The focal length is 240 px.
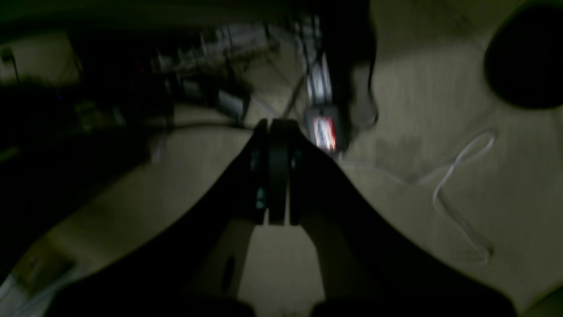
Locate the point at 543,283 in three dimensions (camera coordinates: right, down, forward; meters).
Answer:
(0.284, 0.135, 0.255)

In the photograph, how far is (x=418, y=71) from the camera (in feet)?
0.71

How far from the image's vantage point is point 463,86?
0.689 ft

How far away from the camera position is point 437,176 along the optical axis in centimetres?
24.8

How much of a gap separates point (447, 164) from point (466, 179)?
0.03m

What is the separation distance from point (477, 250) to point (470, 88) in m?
0.18

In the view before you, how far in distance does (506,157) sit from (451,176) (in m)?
0.05

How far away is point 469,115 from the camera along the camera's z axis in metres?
0.22

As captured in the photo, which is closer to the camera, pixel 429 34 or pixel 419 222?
pixel 429 34

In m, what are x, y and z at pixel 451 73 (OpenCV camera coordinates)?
(0.148, -0.074, 0.209)

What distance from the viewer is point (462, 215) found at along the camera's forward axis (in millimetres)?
255

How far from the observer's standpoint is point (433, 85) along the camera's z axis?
217 mm

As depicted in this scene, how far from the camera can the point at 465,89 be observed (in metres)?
0.21

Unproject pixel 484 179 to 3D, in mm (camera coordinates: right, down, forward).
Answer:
(198, 21, 234)

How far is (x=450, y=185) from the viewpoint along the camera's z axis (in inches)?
9.72

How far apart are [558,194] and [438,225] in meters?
0.10

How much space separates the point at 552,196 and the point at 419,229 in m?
0.12

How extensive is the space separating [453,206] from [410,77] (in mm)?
145

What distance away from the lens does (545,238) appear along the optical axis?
236 mm
